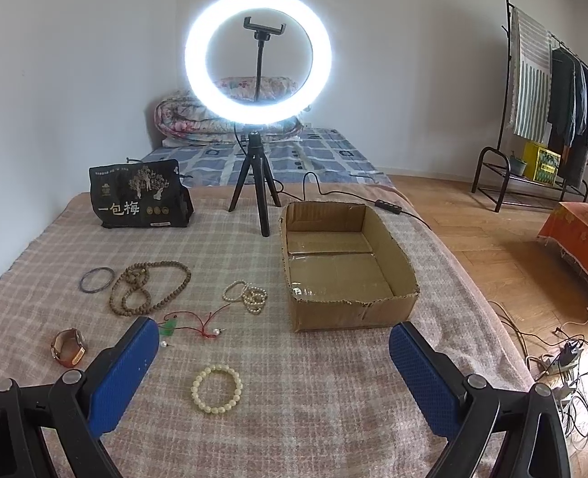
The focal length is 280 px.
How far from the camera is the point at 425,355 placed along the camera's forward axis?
8.0cm

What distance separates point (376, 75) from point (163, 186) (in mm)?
1630

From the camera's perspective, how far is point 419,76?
1.529 meters

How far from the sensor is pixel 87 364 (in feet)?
0.852

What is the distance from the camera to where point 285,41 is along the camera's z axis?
139.3 centimetres

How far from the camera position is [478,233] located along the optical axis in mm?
1261

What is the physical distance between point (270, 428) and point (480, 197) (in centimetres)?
209.6

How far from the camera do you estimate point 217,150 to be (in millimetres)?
1142

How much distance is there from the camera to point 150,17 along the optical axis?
0.922m

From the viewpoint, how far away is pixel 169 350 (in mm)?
303

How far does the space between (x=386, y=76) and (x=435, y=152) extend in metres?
0.673

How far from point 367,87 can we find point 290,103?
1434mm

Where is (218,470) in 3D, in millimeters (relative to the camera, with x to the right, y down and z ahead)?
(-65, 219, 187)

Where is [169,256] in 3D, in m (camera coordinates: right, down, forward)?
(-0.225, 0.032, 0.468)

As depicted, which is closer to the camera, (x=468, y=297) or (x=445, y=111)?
(x=468, y=297)

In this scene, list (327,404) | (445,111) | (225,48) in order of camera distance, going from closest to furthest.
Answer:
1. (327,404)
2. (225,48)
3. (445,111)

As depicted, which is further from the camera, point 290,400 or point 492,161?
point 492,161

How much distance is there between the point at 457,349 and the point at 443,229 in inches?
44.10

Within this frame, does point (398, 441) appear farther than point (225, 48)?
No

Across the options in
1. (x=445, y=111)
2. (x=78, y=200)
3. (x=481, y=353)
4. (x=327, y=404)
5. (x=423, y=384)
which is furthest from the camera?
(x=445, y=111)

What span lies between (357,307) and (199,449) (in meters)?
0.232

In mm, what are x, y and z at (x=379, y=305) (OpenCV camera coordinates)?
(102, 79, 312)

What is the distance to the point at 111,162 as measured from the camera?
862 millimetres
